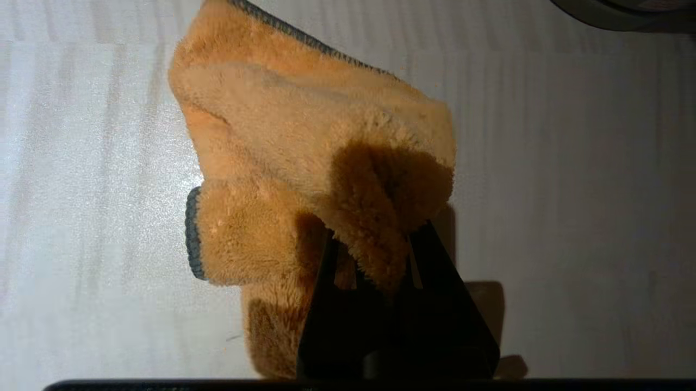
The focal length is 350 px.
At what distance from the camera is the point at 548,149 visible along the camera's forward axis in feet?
0.692

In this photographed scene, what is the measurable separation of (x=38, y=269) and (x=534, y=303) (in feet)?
0.864

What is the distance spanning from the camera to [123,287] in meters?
0.172

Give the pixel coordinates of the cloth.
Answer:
(305, 141)

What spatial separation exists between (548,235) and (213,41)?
211mm

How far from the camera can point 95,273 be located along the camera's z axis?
0.560 ft

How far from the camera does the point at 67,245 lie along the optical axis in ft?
0.557

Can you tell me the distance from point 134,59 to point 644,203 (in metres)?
0.309

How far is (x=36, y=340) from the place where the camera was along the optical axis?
0.542 ft

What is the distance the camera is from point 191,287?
17.7cm

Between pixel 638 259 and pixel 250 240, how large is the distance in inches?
9.25

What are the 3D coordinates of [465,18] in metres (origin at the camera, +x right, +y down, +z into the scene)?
(0.069, -0.106, 0.207)

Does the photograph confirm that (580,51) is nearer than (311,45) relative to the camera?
No

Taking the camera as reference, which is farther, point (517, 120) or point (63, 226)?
point (517, 120)

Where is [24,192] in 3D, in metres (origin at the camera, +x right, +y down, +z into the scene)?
(-0.157, -0.002, 0.168)

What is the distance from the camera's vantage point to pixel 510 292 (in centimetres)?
20.4

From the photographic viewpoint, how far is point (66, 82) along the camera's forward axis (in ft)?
0.569
